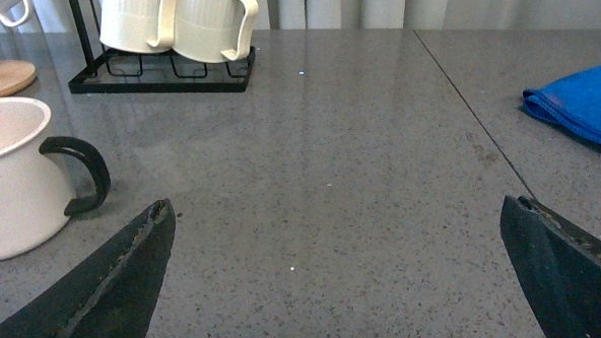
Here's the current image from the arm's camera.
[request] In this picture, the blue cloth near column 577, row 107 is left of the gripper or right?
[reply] I'm going with right.
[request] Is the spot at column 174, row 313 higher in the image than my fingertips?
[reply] No.
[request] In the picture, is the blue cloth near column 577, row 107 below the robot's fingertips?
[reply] No.
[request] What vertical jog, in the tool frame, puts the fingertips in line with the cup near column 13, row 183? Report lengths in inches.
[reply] In gripper coordinates, the vertical correction needed to align with the cup near column 13, row 183 is 3.8 in down.
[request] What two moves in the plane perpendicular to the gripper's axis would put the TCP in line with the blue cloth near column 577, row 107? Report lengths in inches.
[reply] It's 11.6 in right and 5.3 in down in the gripper's frame.
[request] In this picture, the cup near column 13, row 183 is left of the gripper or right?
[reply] I'm going with left.
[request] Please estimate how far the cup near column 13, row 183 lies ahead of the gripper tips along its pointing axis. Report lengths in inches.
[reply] 5.0 in or so.
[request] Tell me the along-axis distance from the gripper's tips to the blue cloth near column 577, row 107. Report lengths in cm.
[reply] Something like 30.1 cm.
